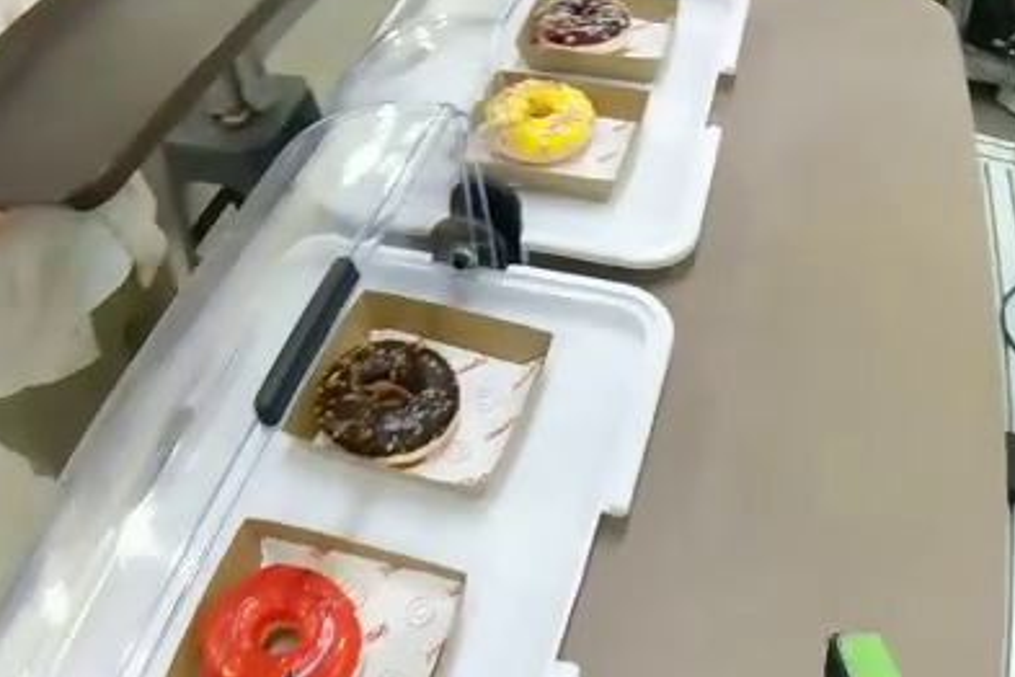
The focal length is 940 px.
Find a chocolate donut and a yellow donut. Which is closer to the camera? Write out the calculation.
Chocolate donut: at (388, 401), depth ≈ 59.3 cm
Yellow donut: at (543, 120), depth ≈ 75.9 cm
Depths: 59.3 < 75.9
Answer: chocolate donut
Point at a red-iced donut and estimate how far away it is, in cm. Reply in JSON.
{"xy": [285, 621], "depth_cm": 50.5}
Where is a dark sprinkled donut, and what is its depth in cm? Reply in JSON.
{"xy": [582, 16], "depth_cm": 85.3}
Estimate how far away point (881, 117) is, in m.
0.799
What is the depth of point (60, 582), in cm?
36.4
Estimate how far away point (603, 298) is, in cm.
64.4
